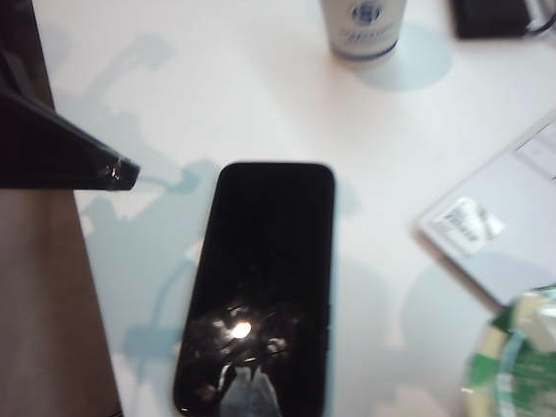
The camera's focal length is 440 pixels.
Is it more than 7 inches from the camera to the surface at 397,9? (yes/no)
Yes
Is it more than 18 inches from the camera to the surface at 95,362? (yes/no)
Yes
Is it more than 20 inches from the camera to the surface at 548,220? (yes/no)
No
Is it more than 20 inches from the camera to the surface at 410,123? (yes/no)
No
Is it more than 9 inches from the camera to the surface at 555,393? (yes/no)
No
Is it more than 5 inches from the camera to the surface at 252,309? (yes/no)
Yes
